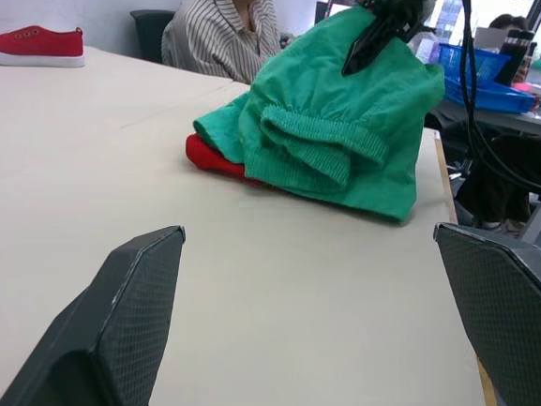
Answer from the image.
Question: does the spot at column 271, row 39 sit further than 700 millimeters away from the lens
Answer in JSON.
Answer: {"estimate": true}

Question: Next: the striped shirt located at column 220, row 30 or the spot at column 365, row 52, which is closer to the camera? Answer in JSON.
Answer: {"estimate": "spot at column 365, row 52"}

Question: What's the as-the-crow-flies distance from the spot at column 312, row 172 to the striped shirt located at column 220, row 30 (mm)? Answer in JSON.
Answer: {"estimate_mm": 742}

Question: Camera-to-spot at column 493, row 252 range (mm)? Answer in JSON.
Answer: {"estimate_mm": 76}

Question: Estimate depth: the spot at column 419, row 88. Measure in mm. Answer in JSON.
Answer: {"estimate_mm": 356}

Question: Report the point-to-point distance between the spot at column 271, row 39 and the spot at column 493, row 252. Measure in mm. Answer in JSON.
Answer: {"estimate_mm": 1102}

